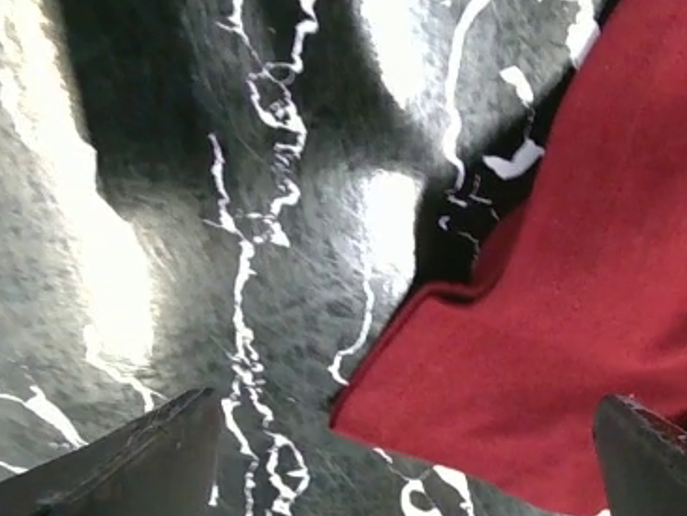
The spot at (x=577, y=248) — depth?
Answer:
0.178 meters
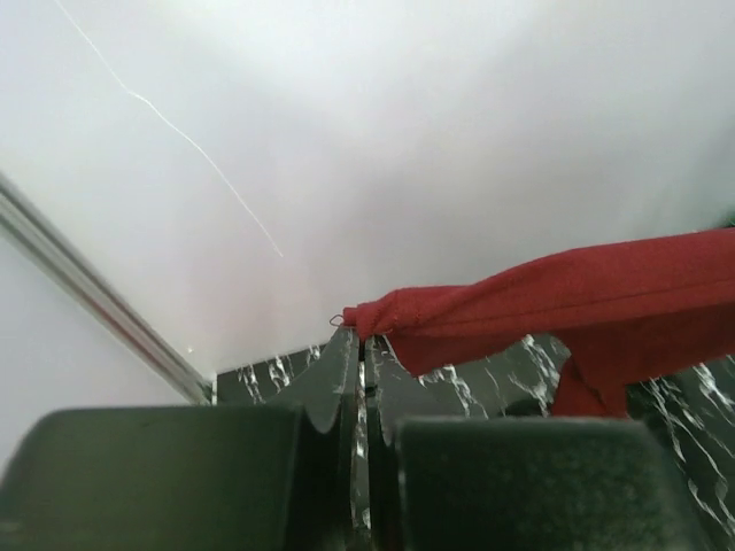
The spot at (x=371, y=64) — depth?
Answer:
0.443 meters
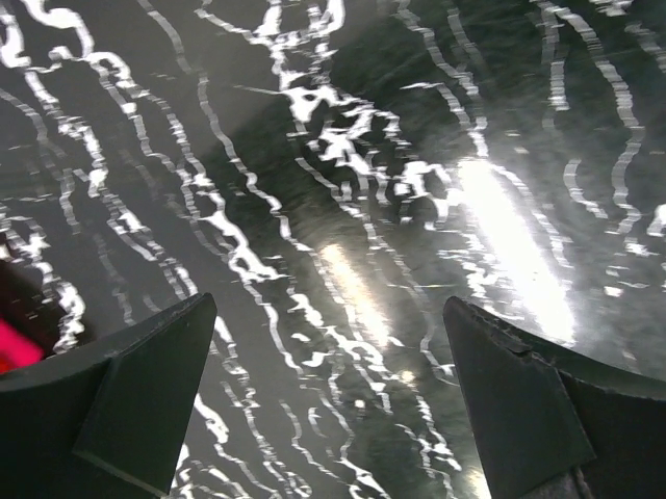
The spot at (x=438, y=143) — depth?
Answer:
0.251 meters
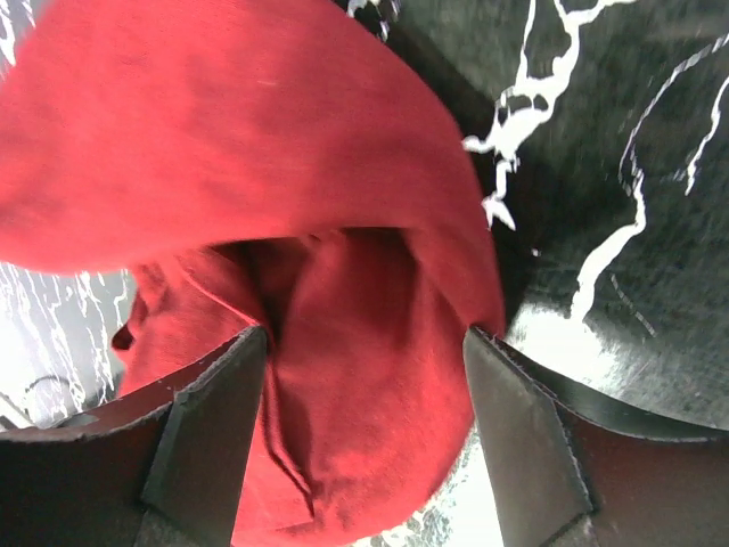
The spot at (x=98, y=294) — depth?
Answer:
0.331 meters
